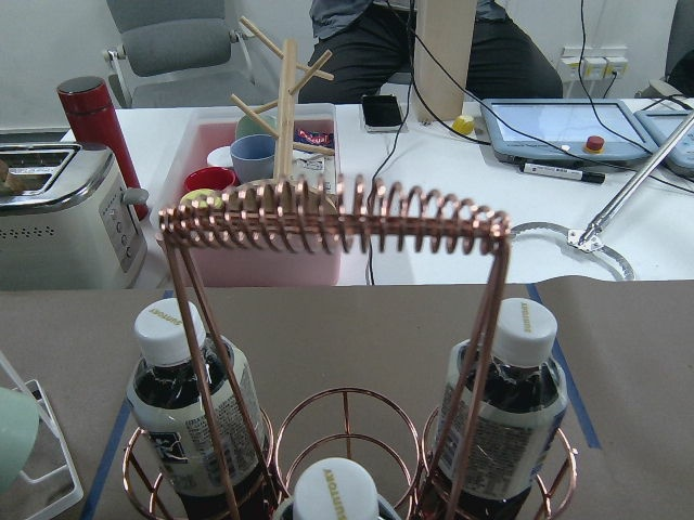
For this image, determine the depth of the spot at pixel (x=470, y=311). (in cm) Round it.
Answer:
53 centimeters
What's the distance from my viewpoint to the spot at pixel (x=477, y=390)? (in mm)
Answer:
157 millimeters
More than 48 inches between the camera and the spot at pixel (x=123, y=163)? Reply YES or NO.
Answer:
NO
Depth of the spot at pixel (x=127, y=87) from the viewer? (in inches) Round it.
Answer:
79 inches
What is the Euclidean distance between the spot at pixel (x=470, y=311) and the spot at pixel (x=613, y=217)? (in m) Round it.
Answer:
0.40 meters
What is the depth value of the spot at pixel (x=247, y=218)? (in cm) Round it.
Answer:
12 centimeters
